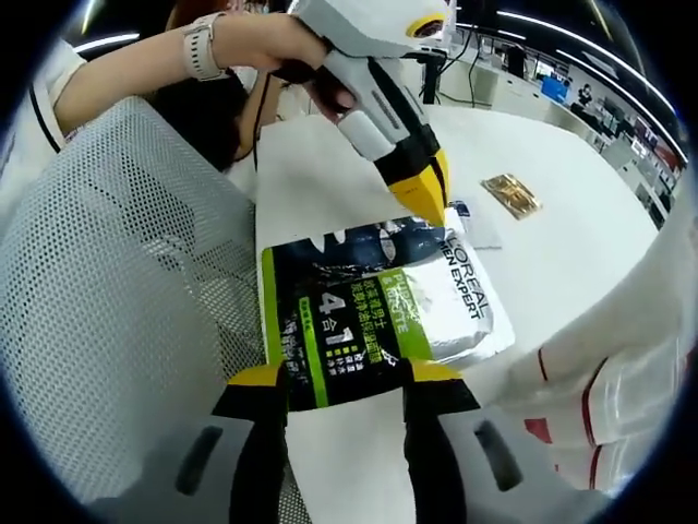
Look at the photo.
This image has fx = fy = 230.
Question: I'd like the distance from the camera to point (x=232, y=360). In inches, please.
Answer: About 5.4 in

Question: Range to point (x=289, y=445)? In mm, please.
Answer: About 98 mm

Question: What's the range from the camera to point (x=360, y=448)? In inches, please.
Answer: About 3.8 in

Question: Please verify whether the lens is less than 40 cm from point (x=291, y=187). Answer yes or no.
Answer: Yes

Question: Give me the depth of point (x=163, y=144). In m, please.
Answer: About 0.121 m

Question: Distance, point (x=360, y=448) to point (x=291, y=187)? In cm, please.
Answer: About 22.9 cm

